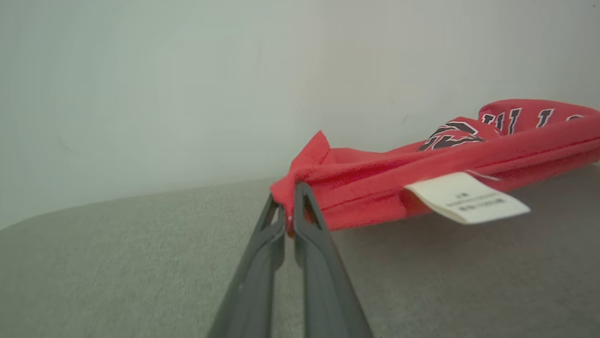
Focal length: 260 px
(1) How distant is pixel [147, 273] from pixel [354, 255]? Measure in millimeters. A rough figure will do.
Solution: approximately 147 millimeters
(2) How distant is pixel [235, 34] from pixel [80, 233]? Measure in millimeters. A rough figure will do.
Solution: approximately 285 millimeters
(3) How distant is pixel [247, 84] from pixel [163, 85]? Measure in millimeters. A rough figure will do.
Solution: approximately 115 millimeters
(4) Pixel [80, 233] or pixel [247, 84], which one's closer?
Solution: pixel [80, 233]
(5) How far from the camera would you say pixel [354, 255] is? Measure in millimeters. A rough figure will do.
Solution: approximately 190 millimeters
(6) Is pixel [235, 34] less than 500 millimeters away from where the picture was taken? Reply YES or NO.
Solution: YES
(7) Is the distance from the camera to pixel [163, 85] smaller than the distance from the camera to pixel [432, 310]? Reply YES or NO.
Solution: NO
